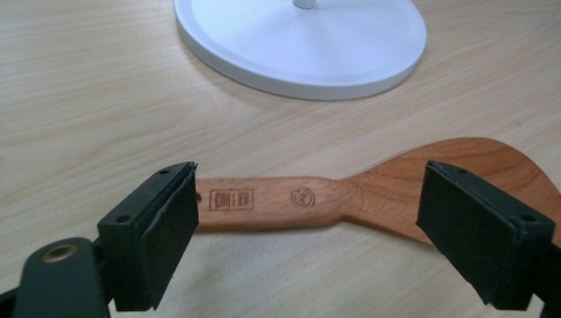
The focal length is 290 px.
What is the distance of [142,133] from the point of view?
0.513 feet

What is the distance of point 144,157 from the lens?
14.8cm

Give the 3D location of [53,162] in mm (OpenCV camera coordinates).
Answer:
(-112, 2, 140)

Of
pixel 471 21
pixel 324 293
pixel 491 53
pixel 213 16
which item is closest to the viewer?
pixel 324 293

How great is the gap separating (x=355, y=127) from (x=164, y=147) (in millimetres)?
111

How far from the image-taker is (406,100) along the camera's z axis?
19.7 centimetres

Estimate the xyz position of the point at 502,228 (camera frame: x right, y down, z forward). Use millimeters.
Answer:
(51, 16, 64)

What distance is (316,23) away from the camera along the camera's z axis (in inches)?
8.75

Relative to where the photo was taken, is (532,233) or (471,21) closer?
(532,233)

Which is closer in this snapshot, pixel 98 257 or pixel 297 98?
pixel 98 257

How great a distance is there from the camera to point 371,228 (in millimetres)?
139

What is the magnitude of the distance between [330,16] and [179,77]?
131 millimetres

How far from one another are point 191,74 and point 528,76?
26.5cm

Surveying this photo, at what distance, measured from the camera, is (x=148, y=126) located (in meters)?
0.159

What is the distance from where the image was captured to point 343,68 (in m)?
0.193

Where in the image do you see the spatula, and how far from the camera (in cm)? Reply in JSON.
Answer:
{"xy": [369, 192], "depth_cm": 14.4}

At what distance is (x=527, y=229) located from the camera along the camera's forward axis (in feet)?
0.198

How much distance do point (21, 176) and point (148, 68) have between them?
9.3cm
